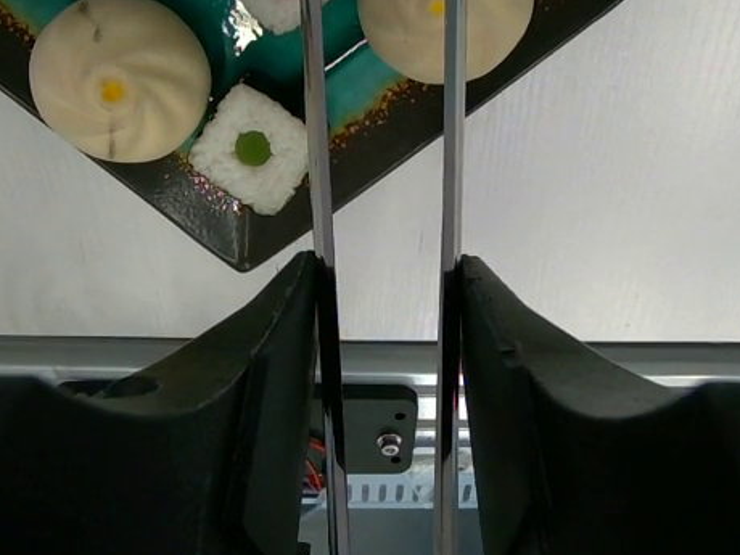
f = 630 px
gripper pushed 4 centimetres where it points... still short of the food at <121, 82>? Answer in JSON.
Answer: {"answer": true}
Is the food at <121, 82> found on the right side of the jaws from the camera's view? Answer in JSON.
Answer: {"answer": false}
